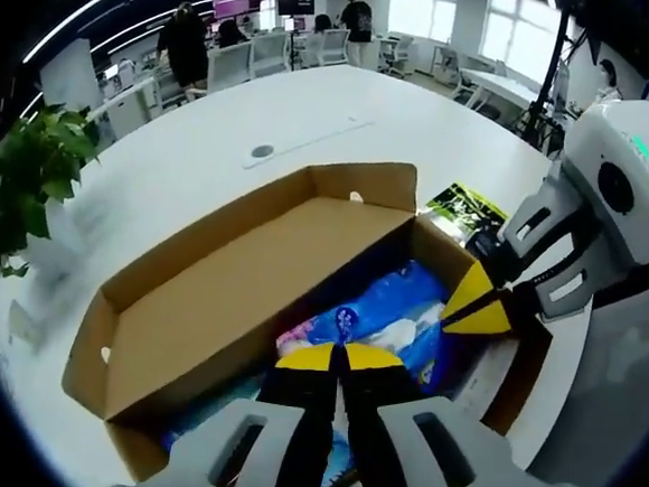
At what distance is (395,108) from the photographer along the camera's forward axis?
1.699 ft

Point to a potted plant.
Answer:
[25,185]

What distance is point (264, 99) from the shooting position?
57.2cm

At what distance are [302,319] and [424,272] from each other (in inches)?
3.91

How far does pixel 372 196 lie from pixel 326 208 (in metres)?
0.052

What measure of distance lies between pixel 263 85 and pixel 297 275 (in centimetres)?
79.7

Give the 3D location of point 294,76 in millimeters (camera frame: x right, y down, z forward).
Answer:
(-124, -631, 733)

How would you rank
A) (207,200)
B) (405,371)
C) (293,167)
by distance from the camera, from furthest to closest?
(293,167), (207,200), (405,371)

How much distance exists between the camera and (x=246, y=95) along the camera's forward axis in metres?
0.608

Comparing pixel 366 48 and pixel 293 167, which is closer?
pixel 293 167

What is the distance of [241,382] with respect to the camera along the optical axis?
0.485 feet

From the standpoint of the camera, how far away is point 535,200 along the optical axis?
9.6cm

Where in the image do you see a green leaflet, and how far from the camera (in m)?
(467, 205), 0.297 m

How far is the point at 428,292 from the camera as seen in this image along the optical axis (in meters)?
0.155

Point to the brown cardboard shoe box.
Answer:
(142, 353)

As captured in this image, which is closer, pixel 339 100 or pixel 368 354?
pixel 368 354

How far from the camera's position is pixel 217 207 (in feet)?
0.999

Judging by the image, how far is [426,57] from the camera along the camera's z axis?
3.313 metres

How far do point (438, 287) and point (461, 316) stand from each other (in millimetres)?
37

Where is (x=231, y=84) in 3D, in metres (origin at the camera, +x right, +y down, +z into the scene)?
(-0.809, -1.314, 1.538)

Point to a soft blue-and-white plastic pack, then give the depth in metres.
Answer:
(383, 314), 0.132 metres
